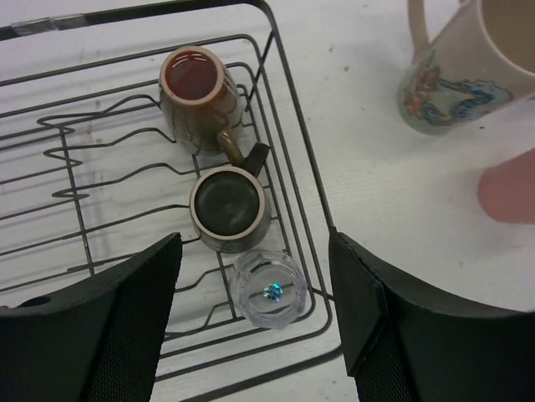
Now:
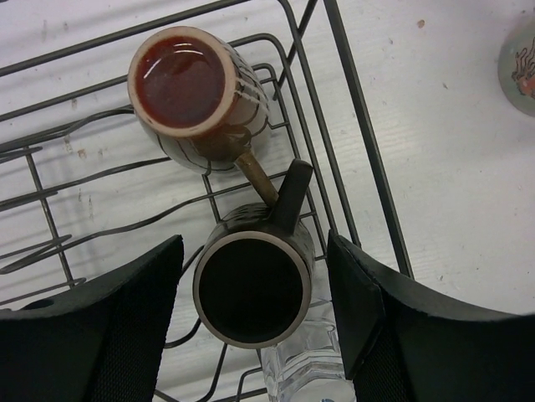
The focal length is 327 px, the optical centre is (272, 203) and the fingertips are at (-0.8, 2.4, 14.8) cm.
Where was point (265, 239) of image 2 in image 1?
[238, 171]
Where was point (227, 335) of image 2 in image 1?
[212, 227]
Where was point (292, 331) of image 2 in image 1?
[253, 228]
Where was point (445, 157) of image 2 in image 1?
[363, 156]
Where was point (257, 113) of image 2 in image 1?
[235, 107]
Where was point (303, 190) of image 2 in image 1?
[263, 156]
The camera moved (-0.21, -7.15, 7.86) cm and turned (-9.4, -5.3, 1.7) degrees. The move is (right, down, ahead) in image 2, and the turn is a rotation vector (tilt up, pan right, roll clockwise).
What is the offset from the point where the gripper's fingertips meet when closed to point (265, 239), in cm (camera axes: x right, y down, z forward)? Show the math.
Match in image 1: (238, 171)
Lens distortion: small
With the camera's turn undone = (238, 171) rotated by (9.4, 5.3, -1.7) degrees = (266, 116)
Parallax in y = 116 - 239 = -123 px
Pixels from centre = 116 - 203 = -87 px
Depth = (focal length × move down - pixels from centre × move ahead) / parallax = (327 × (-7.15) - (-87) × 7.86) / (-123) = (-2338.05 - (-683.82)) / (-123) = -1654.23 / (-123) = 13.4 cm
Right of the camera = (x - centre x) × depth / focal length = (265 - 272) × 13.4 / 327 = -0.3 cm
Down from the camera = (y - centre y) × depth / focal length = (239 - 203) × 13.4 / 327 = 1.5 cm
From the fingertips = (right, down, depth) - fingertips = (-0.3, 1.5, 13.4) - (-0.8, 2.4, 14.8) = (0.5, -0.9, -1.4) cm
Would the fingertips close on that exact spot? maybe
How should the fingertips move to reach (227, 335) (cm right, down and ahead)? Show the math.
Match in image 1: (212, 227)
Lens distortion: small
With the camera's turn undone = (212, 227) rotated by (9.4, 5.3, -1.7) degrees = (243, 175)
Parallax in y = 175 - 335 = -160 px
Pixels from centre = 175 - 203 = -28 px
Depth = (focal length × move down - pixels from centre × move ahead) / parallax = (327 × (-7.15) - (-28) × 7.86) / (-160) = (-2338.05 - (-220.08)) / (-160) = -2117.97 / (-160) = 13.2 cm
Right of the camera = (x - centre x) × depth / focal length = (227 - 272) × 13.2 / 327 = -1.8 cm
Down from the camera = (y - centre y) × depth / focal length = (335 - 203) × 13.2 / 327 = 5.3 cm
From the fingertips = (right, down, depth) - fingertips = (-1.8, 5.3, 13.2) - (-0.8, 2.4, 14.8) = (-1.0, 2.9, -1.6) cm
Would the fingertips close on that exact spot? maybe
